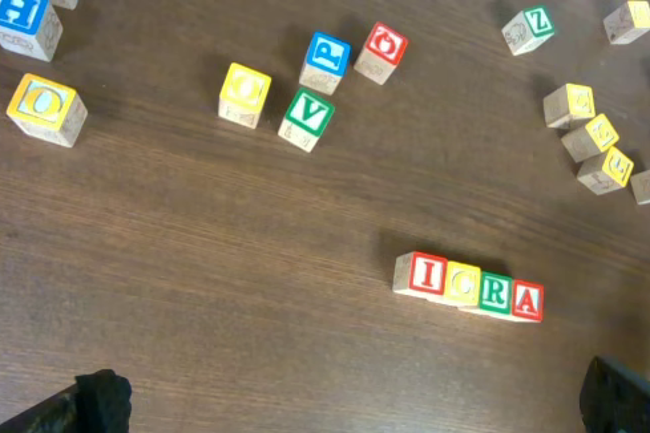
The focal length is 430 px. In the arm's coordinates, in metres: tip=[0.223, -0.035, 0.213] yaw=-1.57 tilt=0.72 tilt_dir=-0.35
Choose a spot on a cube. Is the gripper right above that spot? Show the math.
Cube: at (20, 20)
Where the gripper would land: (246, 349)
Offset right in the image ≈ -0.156 m
Offset up in the image ≈ 0.202 m
Image right, in the arm's axes = (cos(yaw), sin(yaw)) = (cos(-1.57), sin(-1.57)) = (0.001, -1.000)
Image up, in the arm's axes = (-sin(yaw), cos(yaw)) = (1.000, 0.001)
Move = offset right * image right + offset up * image up = -0.156 * (0.001, -1.000) + 0.202 * (1.000, 0.001) = (0.202, 0.156) m
Target = tip + move = (0.223, -0.035) + (0.202, 0.156) = (0.425, 0.121) m
Distance to move = sqrt(0.202^2 + 0.156^2) = 0.255 m
Lined up (within 0.02 m)? 0.255 >= 0.02, so no
